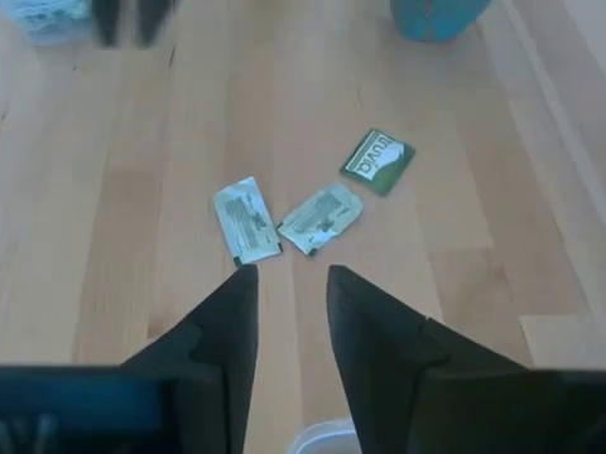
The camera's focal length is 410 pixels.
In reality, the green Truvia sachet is 0.04 m wide.
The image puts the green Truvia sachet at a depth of 0.31 m.
